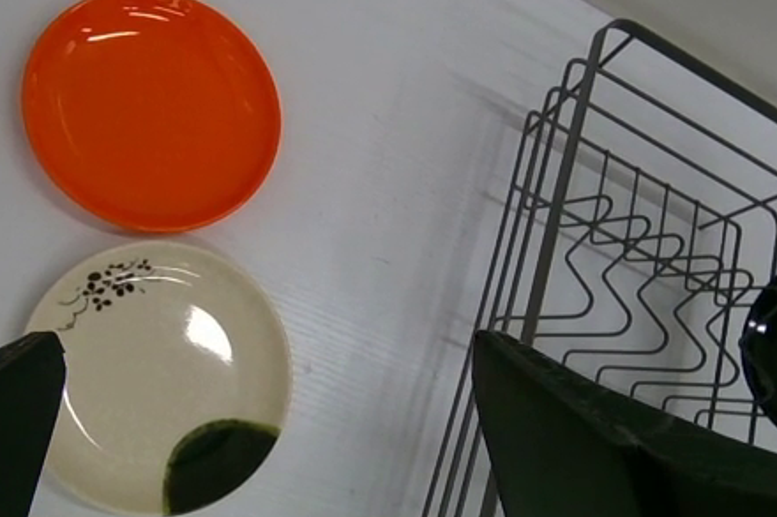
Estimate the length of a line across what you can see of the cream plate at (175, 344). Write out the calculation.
Real size ≈ 15.2 cm
Edges: (145, 243), (183, 512)
Size in pixels = √((183 - 145)² + (512 - 243)²) = 272 px
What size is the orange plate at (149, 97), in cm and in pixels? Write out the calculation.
Real size ≈ 15.1 cm
Edges: (58, 17), (243, 202)
Size in pixels = √((243 - 58)² + (202 - 17)²) = 262 px
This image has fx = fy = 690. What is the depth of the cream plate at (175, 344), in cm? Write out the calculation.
Depth = focal length · real size / size in pixels = 690 · 15.2 / 272 = 38.6 cm
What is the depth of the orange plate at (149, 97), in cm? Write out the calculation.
Depth = focal length · real size / size in pixels = 690 · 15.1 / 262 = 39.8 cm
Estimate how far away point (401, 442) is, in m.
0.44
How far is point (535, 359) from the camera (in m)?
0.12
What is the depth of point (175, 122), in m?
0.42
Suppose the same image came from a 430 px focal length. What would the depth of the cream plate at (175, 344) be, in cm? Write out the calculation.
Depth = focal length · real size / size in pixels = 430 · 15.2 / 272 = 24.0 cm
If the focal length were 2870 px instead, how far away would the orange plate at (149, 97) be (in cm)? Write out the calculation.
Depth = focal length · real size / size in pixels = 2870 · 15.1 / 262 = 165.4 cm
